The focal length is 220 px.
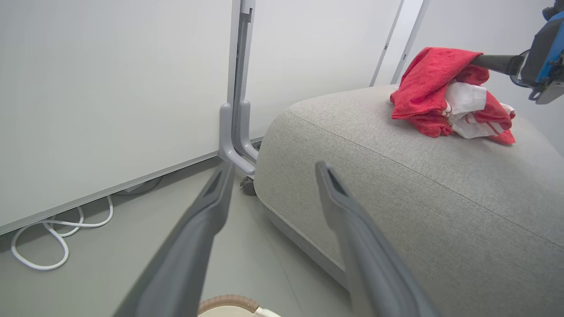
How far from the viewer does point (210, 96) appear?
0.606m

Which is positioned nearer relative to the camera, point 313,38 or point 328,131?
point 328,131

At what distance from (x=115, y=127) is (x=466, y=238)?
2.087 feet

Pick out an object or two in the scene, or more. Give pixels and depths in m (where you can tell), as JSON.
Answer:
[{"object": "white cable", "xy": [53, 238]}, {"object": "seat", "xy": [440, 198], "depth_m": 0.269}]

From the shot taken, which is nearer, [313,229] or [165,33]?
[313,229]

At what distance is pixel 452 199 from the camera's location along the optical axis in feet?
0.867

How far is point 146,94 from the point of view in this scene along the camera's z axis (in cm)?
47.5

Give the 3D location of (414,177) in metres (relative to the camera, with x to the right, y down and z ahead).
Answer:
(0.178, 0.034, 0.290)

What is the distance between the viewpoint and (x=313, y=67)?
0.900 metres

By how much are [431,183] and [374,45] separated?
117.3 cm

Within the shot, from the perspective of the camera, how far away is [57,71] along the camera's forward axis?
347 mm

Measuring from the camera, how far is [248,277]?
0.465m

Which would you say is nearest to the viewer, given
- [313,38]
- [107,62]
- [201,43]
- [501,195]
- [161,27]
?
[501,195]

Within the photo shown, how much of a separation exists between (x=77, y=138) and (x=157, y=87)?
0.188 metres

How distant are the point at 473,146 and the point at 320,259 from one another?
0.334m

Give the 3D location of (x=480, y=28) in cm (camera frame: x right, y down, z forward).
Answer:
(90.9, -57.3, 94.8)

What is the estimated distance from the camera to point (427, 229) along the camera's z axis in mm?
273

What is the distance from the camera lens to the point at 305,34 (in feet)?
2.516
